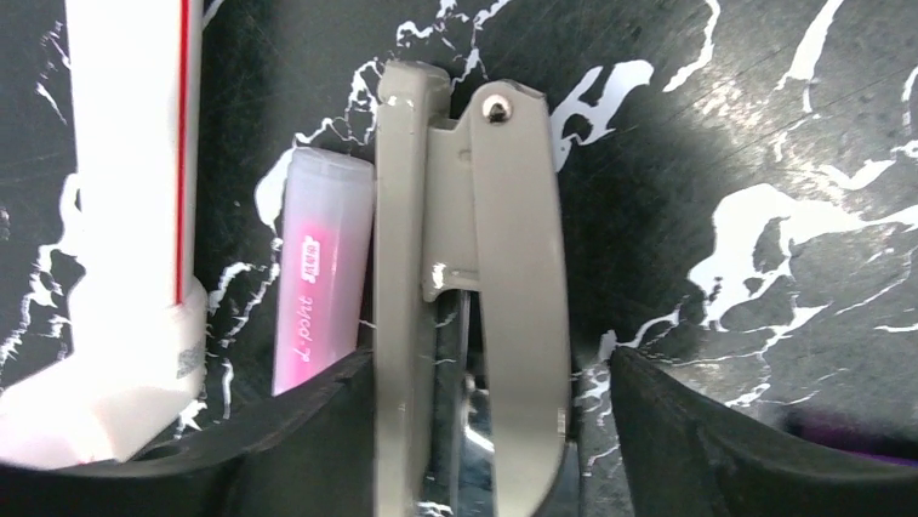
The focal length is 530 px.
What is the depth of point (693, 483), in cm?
8.4
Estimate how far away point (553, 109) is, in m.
0.127
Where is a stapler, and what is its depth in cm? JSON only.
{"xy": [469, 239], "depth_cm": 11.8}
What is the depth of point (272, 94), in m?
0.138
